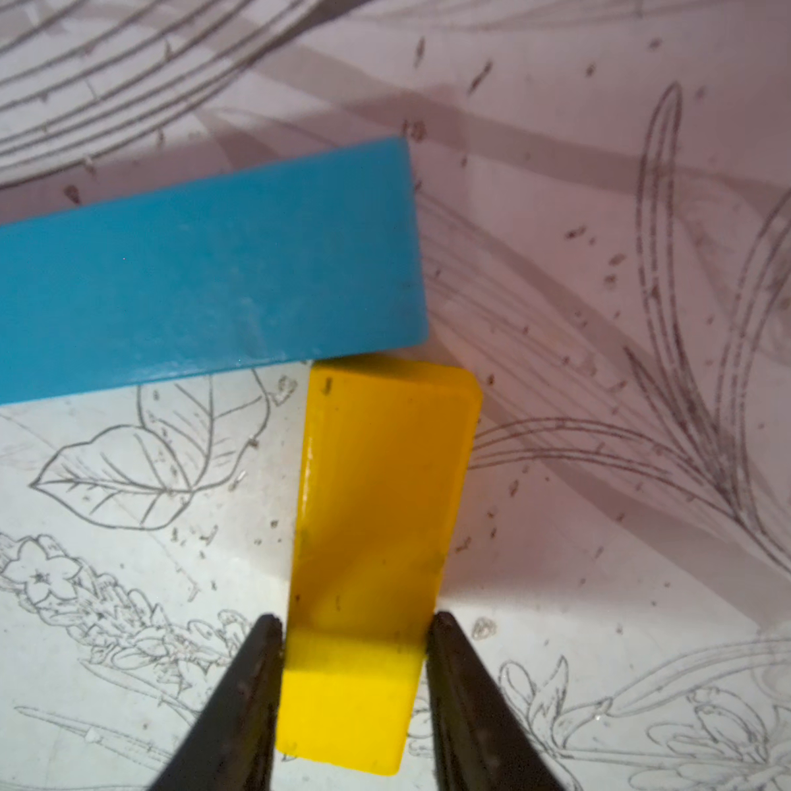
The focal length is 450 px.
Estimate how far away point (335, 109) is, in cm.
8.0
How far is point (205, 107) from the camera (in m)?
0.082
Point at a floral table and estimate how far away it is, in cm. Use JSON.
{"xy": [691, 341], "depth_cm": 8.5}
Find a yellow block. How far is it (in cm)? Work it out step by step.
Location: (382, 494)
Endpoints: (292, 552), (442, 575)
Size in pixels = sqrt((442 - 292)**2 + (575 - 552)**2) = 152 px
Real size ~ 3.0 cm
Distance from the camera = focal length * real size / size in pixels = 450 * 3.0 / 152 = 8.9 cm
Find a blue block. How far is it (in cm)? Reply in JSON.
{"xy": [163, 274], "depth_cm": 7.6}
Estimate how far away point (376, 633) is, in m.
0.092
